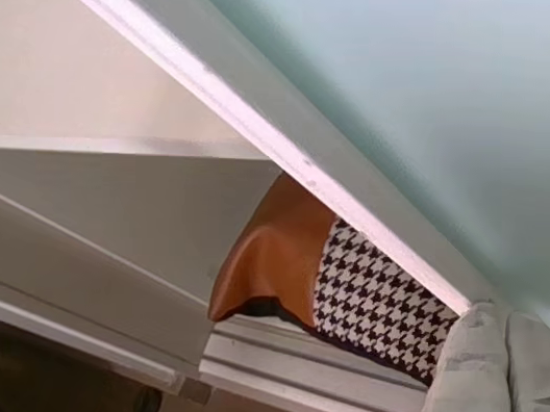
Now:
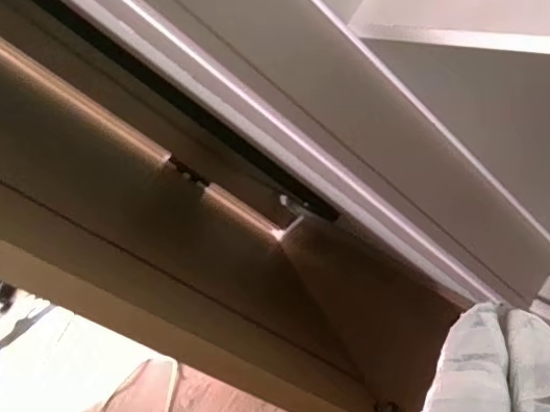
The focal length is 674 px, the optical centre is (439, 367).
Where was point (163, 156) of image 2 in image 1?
out of view
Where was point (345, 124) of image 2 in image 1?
out of view
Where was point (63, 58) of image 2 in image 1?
out of view
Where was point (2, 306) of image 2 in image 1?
out of view
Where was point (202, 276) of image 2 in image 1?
out of view
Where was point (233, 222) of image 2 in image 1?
out of view
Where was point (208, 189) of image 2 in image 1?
out of view
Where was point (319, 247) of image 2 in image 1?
out of view
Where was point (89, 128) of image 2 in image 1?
out of view
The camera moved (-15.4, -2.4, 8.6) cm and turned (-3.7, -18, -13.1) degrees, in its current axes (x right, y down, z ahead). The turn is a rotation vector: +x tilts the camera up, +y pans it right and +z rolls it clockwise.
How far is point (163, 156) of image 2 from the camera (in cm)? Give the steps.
Match in image 1: out of view, so can't triangulate
Depth ~ 150.5 cm
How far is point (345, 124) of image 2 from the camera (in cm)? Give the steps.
Match in image 1: out of view, so can't triangulate
Depth ~ 74.3 cm
